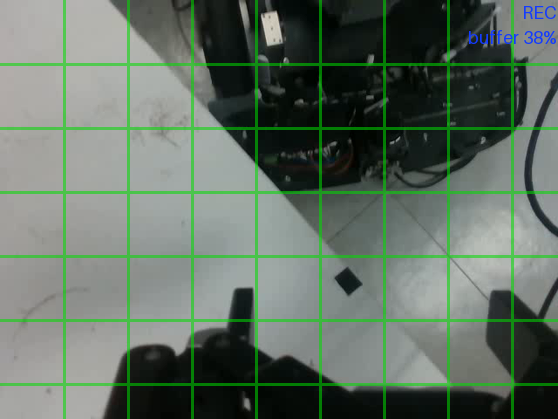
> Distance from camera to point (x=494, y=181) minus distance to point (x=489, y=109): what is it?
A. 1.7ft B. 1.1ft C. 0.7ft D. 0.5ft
C
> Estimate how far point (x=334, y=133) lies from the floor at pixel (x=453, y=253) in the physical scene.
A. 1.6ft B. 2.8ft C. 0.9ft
A
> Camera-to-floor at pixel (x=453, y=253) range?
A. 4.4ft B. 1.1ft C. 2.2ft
A
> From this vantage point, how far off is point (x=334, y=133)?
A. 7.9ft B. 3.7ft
B
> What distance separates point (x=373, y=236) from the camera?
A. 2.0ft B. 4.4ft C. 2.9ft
B
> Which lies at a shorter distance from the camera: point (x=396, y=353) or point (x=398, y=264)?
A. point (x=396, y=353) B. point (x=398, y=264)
A
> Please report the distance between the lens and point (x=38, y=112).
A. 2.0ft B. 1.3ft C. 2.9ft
B
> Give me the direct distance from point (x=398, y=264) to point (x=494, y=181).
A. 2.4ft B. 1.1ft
B
